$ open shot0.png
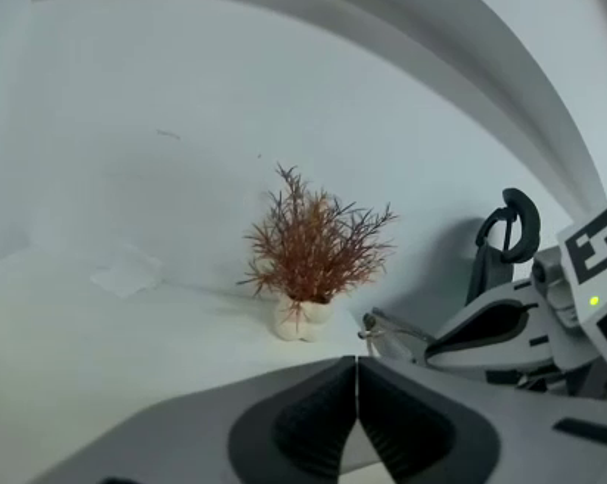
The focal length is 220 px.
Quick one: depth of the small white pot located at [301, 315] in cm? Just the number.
35.1
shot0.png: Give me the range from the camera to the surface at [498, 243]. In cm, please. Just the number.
50.7
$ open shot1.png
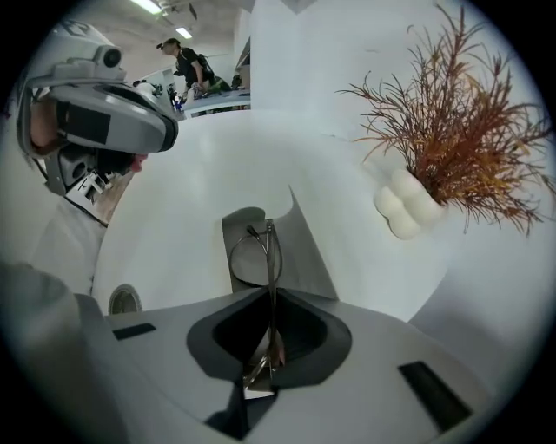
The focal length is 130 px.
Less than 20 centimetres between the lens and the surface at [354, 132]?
Nope.
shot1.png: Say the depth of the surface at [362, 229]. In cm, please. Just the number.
16.3
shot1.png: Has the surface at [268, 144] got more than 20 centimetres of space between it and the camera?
Yep.
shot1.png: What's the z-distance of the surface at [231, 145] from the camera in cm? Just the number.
26.3
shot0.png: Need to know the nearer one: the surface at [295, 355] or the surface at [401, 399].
surface at [401, 399]
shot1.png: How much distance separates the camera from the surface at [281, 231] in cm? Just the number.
15.4
